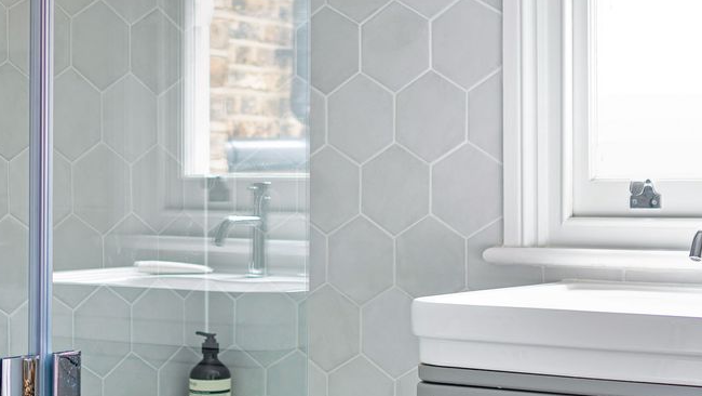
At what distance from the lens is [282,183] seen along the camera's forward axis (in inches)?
69.2

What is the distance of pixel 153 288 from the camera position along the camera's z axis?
5.13ft

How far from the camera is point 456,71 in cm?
218

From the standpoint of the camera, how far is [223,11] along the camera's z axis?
165cm

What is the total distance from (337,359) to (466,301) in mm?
760

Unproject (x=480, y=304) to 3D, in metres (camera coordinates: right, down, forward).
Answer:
(0.18, 0.14, 1.55)

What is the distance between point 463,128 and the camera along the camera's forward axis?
85.4 inches

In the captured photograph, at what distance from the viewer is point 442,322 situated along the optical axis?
5.20ft

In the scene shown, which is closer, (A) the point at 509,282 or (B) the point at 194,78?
(B) the point at 194,78

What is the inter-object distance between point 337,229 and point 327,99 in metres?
0.27

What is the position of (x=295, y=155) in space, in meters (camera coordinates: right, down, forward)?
(-0.09, -0.07, 1.78)

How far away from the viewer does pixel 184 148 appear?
1.60 meters

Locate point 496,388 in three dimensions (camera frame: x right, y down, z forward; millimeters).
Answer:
(198, 260, 1550)

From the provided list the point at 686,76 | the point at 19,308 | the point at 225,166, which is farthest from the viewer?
the point at 686,76

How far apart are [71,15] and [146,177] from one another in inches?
9.1

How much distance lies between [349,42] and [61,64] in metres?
0.95

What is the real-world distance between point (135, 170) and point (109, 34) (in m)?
0.18

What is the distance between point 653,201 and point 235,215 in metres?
0.77

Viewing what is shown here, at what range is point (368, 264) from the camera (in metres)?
2.27

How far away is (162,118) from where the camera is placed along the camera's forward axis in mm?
1578

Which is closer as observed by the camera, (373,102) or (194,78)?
(194,78)

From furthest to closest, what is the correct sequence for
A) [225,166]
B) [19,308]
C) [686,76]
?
[686,76] → [225,166] → [19,308]
